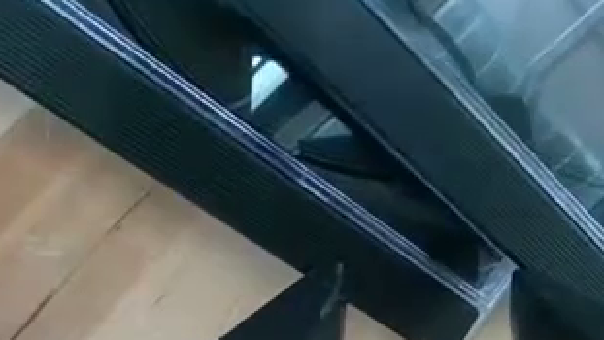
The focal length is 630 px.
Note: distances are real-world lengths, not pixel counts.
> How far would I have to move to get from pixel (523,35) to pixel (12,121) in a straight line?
88 mm
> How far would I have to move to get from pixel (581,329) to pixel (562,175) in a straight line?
53 mm
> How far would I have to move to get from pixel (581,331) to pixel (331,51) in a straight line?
58 mm
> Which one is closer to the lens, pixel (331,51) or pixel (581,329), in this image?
Pixel (581,329)
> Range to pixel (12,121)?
101 mm
